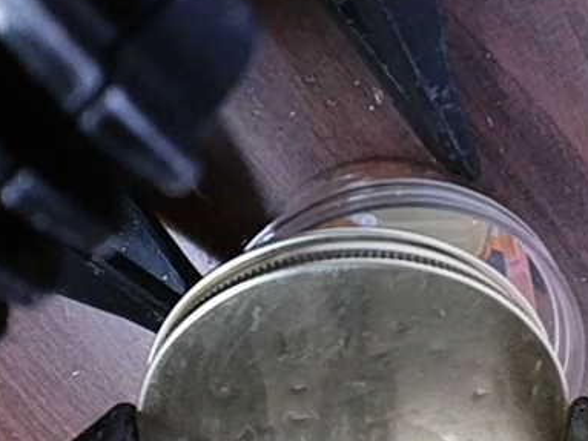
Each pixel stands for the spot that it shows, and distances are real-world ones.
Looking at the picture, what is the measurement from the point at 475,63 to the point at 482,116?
0.053 ft

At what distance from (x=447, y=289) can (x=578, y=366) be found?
4.80 inches

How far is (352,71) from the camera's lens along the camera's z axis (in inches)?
5.91

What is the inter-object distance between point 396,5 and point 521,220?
0.090 m

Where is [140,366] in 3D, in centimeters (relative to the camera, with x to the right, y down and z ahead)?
(-5.5, 5.3, 17.7)

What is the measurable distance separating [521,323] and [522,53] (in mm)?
100

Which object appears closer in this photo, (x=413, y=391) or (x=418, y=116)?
(x=413, y=391)

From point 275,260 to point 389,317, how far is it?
0.067 feet

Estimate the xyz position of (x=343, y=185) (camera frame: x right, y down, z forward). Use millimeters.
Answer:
(14, -10, 151)

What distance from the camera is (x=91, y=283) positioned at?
0.118m

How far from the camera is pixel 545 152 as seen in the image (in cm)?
15.0

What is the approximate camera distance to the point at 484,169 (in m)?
0.153

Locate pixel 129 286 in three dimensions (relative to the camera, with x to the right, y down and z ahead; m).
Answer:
(-0.040, 0.016, 0.122)

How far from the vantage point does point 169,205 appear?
0.163 meters

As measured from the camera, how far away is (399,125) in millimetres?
152

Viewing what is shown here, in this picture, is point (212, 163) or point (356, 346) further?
point (212, 163)

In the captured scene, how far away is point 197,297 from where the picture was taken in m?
0.088

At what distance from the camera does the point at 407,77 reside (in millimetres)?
105

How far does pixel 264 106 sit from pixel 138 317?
72mm

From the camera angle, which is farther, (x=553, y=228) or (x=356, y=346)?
(x=553, y=228)

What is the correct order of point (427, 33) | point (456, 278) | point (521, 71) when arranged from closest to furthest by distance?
point (456, 278), point (427, 33), point (521, 71)

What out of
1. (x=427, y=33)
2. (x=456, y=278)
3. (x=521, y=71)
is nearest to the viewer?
(x=456, y=278)

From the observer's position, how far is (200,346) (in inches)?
3.32
